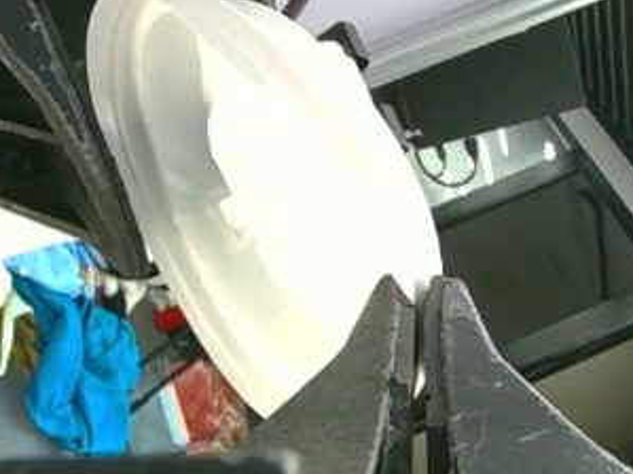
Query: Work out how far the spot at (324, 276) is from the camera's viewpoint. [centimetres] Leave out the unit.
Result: 15.8
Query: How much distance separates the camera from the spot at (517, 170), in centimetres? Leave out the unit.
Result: 491.3
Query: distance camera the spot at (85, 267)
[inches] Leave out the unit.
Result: 38.1
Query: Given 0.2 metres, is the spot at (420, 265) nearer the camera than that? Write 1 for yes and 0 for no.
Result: 1
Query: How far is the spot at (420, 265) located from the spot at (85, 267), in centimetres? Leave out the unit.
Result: 86.0
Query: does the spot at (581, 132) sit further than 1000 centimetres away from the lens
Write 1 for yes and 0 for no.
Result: 0
